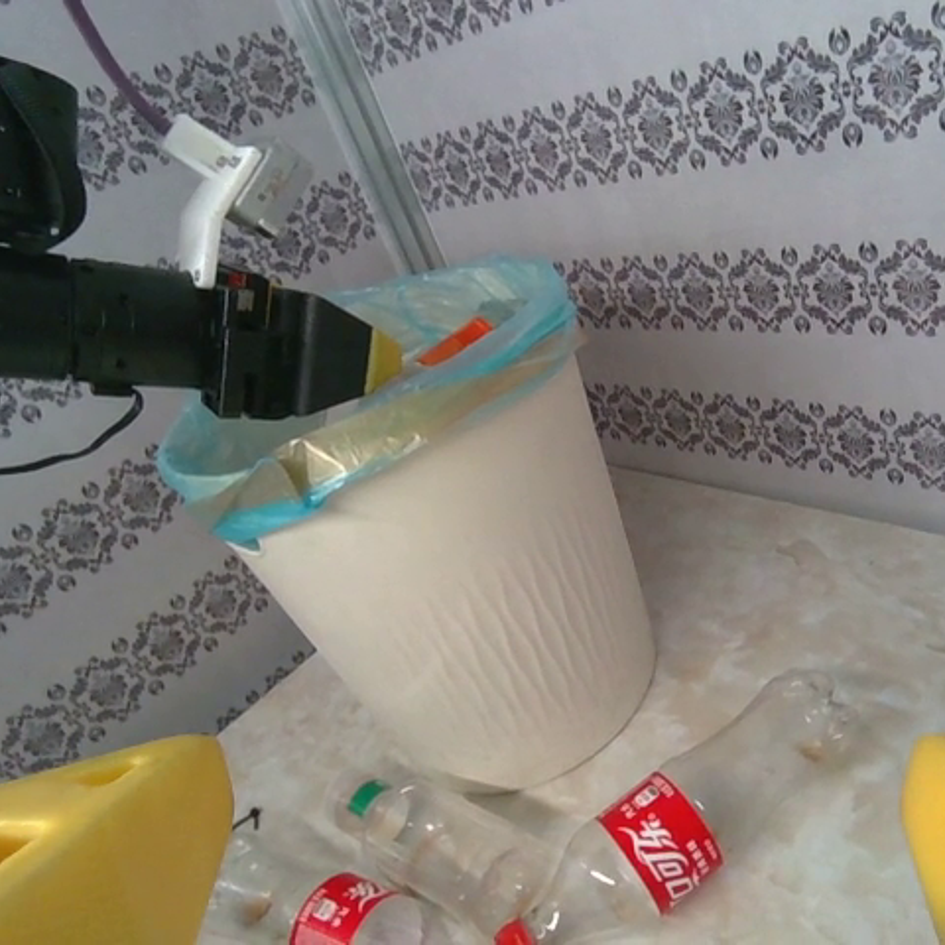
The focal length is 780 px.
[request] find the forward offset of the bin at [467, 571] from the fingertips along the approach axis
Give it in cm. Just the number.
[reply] 29.8
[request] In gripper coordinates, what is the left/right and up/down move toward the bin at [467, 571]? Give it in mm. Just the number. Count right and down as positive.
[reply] [-53, 161]
